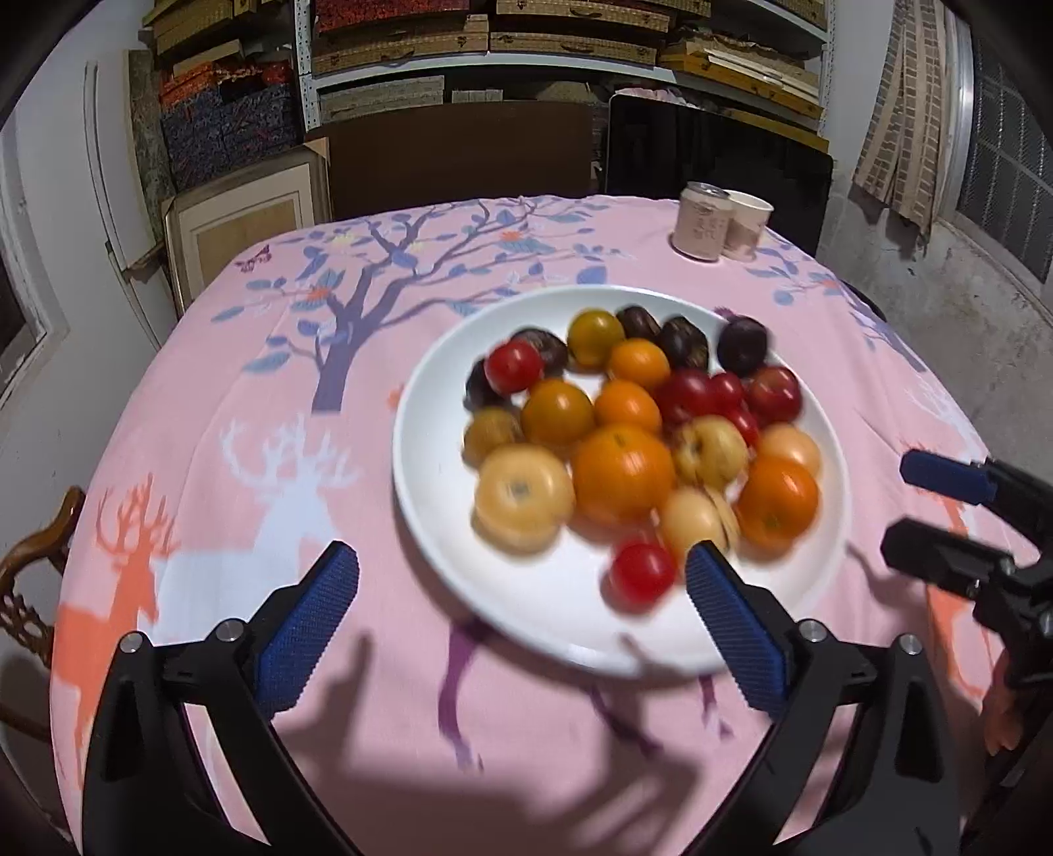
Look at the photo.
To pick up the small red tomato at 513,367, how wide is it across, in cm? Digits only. 3.1
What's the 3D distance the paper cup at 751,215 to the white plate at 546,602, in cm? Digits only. 49.3
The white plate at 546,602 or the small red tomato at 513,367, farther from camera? small red tomato
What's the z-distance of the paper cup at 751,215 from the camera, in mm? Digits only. 388
